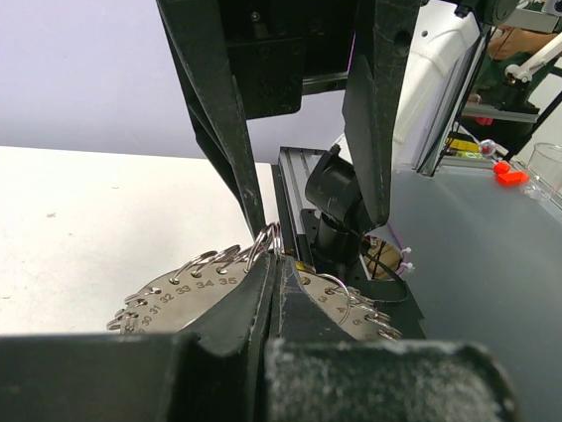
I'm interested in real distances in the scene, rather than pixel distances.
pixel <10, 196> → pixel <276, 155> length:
44.9 centimeters.
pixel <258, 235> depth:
16.9 centimeters.
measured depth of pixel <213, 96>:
15.7 centimeters.
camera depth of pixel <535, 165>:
74.1 centimeters.
